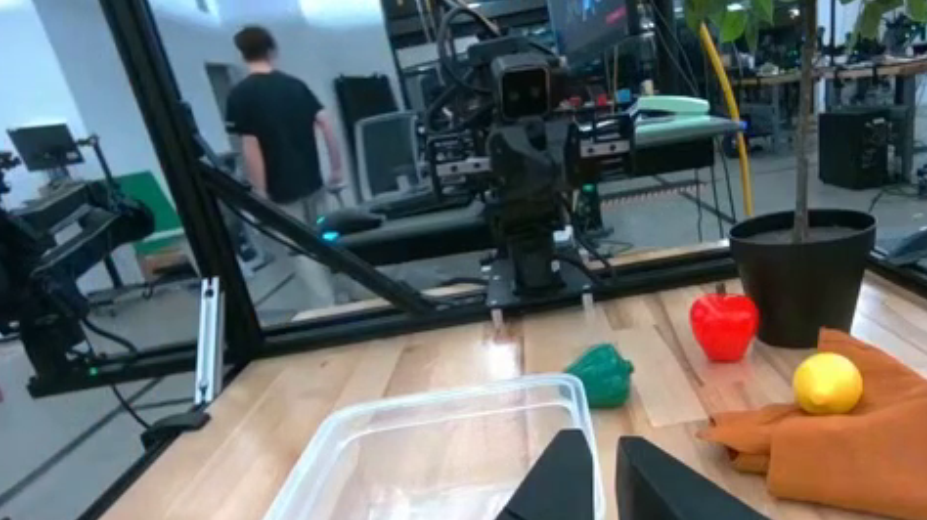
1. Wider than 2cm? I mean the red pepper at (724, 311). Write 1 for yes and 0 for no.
1
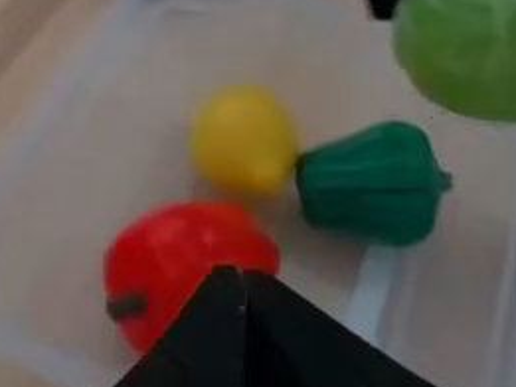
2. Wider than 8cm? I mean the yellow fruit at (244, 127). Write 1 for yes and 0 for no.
0
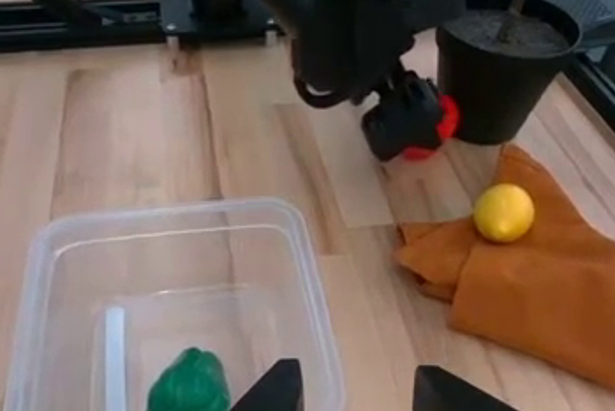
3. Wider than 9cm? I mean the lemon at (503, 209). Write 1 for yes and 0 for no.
0
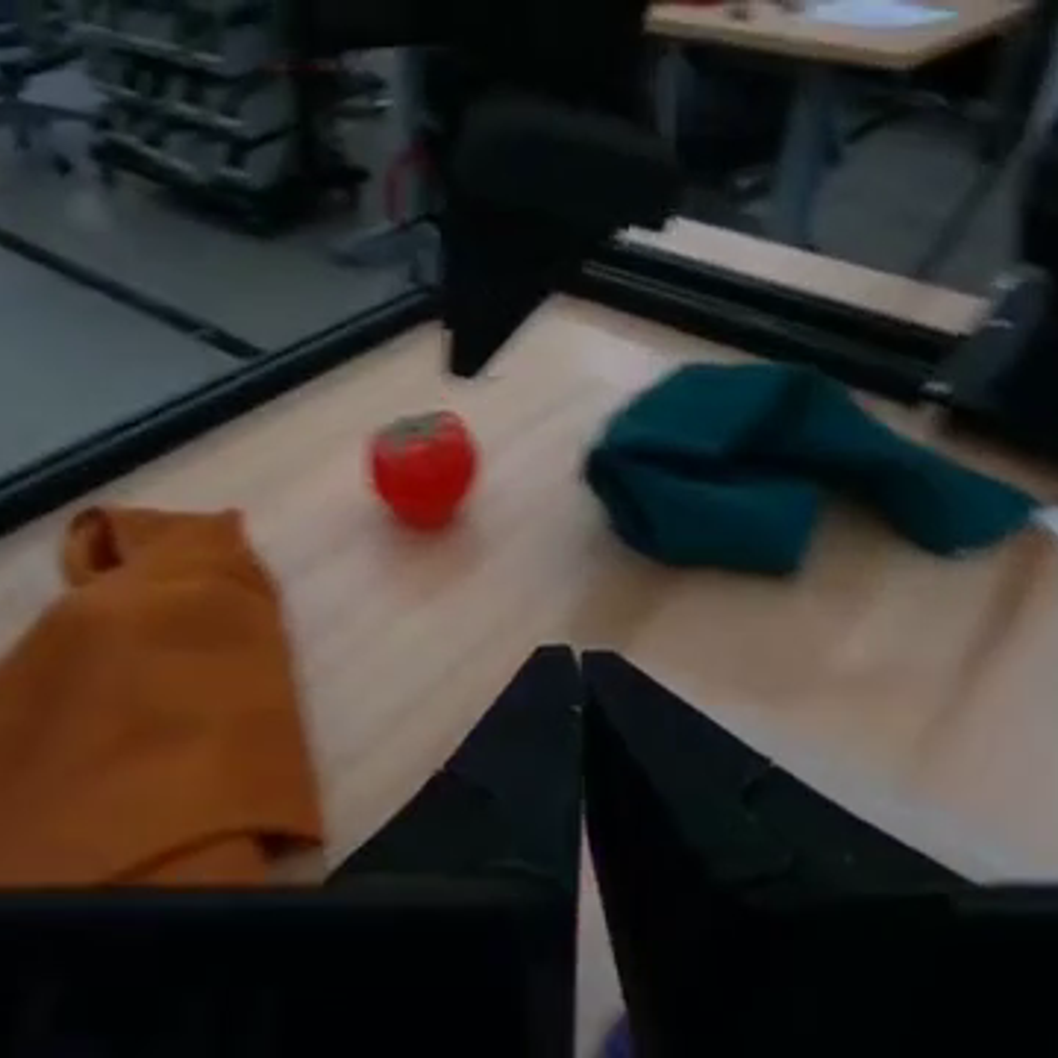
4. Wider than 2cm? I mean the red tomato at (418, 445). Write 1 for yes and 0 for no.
1
